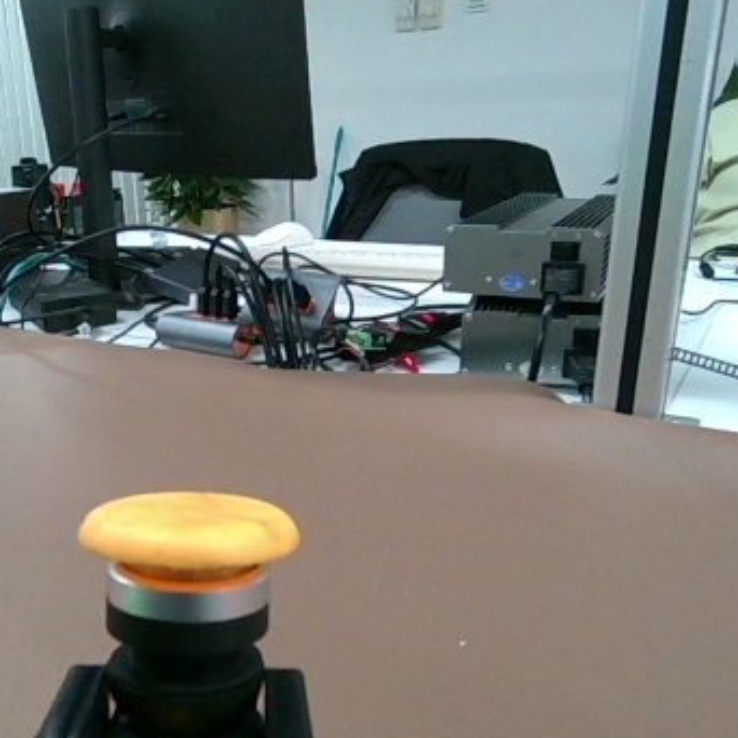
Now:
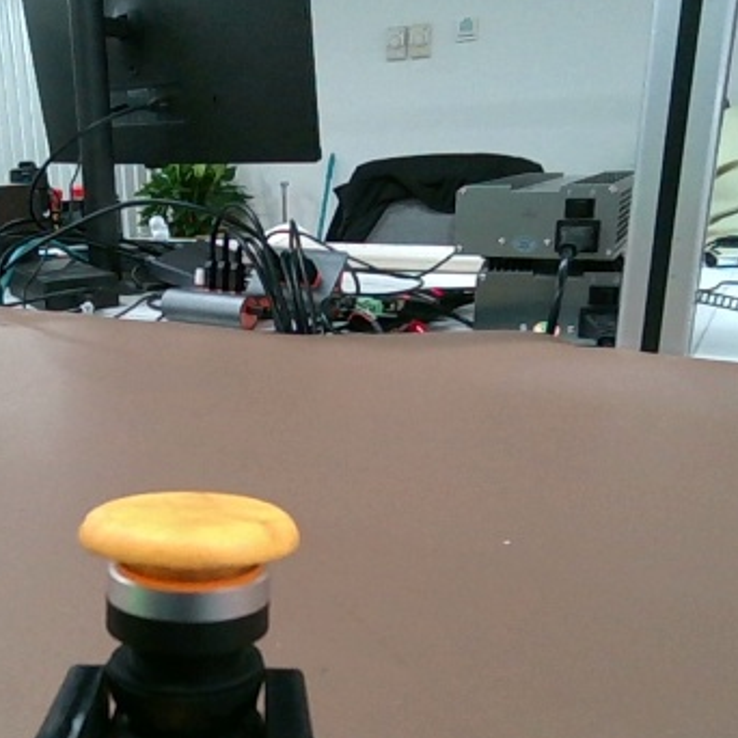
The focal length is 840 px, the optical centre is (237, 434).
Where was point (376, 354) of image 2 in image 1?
[363, 396]
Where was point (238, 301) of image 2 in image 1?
[231, 328]
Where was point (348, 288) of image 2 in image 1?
[341, 310]
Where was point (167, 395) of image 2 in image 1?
[154, 449]
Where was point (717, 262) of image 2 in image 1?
[714, 273]
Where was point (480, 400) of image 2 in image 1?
[456, 460]
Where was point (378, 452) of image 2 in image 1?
[351, 525]
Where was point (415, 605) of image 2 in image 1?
[367, 719]
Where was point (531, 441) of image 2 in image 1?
[500, 515]
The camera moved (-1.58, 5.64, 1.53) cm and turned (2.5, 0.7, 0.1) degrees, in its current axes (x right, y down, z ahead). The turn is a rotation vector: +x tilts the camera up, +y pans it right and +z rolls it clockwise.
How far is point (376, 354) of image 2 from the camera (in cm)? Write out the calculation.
Match in image 1: (363, 396)
Lens distortion: small
Corrected for the turn = (363, 396) rotated by (-2.5, -0.7, -0.1) degrees = (352, 433)
Disparity in y = 433 - 354 = 79 px
Pixels from centre = 433 - 434 = -1 px
Depth = (focal length * move down - pixels from centre * move ahead) / disparity = (840 * 5.64 - (-1) * 1.53) / 79 = (4737.6 - (-1.53)) / 79 = 4739.13 / 79 = 60.0 cm
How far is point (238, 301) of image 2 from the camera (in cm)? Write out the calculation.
Match in image 1: (231, 328)
Lens distortion: small
Corrected for the turn = (231, 328) rotated by (-2.5, -0.7, -0.1) degrees = (221, 365)
Disparity in y = 365 - 301 = 64 px
Pixels from centre = 365 - 434 = -69 px
Depth = (focal length * move down - pixels from centre * move ahead) / disparity = (840 * 5.64 - (-69) * 1.53) / 64 = (4737.6 - (-105.57)) / 64 = 4843.17 / 64 = 75.7 cm
